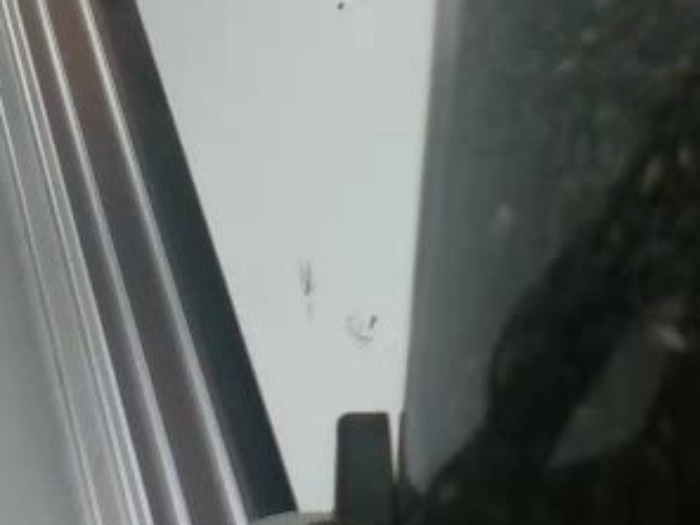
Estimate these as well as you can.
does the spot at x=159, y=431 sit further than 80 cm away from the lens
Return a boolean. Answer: false
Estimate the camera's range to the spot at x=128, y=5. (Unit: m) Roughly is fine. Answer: The depth is 0.87 m.
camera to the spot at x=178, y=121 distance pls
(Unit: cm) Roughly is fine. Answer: 58 cm from the camera.
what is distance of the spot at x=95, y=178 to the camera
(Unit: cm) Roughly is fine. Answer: The depth is 74 cm.
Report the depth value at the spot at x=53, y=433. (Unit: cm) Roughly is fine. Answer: Approximately 68 cm.
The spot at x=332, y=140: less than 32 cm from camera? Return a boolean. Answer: false
